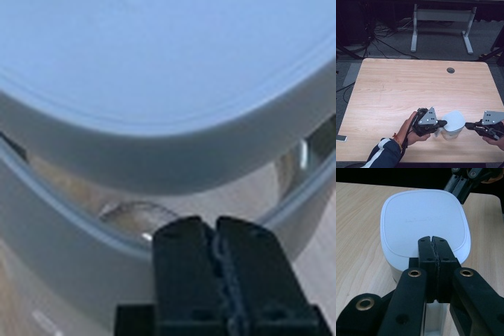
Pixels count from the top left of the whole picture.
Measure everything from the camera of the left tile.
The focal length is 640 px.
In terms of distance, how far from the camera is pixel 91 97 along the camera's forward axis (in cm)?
8.9

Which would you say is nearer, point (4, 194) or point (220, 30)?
point (220, 30)

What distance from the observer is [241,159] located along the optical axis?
0.09 metres

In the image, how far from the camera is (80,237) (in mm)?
110

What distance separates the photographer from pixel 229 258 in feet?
0.31

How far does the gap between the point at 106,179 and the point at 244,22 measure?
3.3 cm

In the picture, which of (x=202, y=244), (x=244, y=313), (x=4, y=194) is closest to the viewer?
(x=244, y=313)

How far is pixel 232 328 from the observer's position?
0.269ft

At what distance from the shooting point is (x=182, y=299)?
8.3 cm

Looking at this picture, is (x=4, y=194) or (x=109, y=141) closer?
(x=109, y=141)

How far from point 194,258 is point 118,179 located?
0.054 ft

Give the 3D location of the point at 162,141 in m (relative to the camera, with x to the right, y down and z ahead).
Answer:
(-0.001, -0.003, 0.085)

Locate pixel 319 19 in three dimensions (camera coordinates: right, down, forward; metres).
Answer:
(0.024, -0.023, 0.102)

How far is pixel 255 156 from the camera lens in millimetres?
94

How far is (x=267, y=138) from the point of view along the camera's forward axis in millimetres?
93

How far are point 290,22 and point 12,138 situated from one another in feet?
0.15

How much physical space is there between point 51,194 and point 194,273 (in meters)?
0.03

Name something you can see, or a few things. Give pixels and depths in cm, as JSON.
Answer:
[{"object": "lid", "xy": [153, 7], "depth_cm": 10.5}]
